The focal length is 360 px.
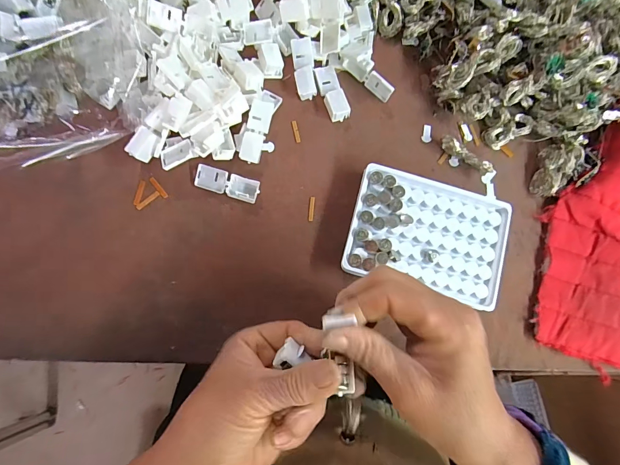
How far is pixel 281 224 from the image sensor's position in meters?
0.31

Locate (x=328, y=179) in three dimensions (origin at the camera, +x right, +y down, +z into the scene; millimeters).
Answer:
(17, -48, 325)

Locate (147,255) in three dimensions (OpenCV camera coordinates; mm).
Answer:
(-137, 20, 299)

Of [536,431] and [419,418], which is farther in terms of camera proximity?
[536,431]

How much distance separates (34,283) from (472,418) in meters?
0.33

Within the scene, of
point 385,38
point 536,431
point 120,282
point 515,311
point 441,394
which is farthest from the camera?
point 385,38

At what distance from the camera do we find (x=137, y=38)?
0.30 meters

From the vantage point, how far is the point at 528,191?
340 millimetres

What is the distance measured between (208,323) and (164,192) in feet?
0.39

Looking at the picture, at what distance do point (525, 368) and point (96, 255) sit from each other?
37.7cm

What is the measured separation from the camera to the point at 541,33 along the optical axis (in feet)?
1.07

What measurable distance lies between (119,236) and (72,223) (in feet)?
0.13

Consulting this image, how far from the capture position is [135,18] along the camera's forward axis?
11.87 inches

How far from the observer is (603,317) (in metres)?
0.32

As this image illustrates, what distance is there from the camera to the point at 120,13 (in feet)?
0.96

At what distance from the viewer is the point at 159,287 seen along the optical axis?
29.3cm

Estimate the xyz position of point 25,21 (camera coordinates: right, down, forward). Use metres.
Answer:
(-0.213, -0.158, 0.266)

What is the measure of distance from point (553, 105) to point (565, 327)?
20.9 cm

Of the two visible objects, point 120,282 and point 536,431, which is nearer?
point 536,431

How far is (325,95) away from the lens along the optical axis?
33.6 cm

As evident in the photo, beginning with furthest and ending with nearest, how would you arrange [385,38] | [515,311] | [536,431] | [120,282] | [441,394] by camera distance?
[385,38], [515,311], [120,282], [536,431], [441,394]

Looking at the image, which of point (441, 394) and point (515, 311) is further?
point (515, 311)

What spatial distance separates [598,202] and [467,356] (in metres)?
0.25
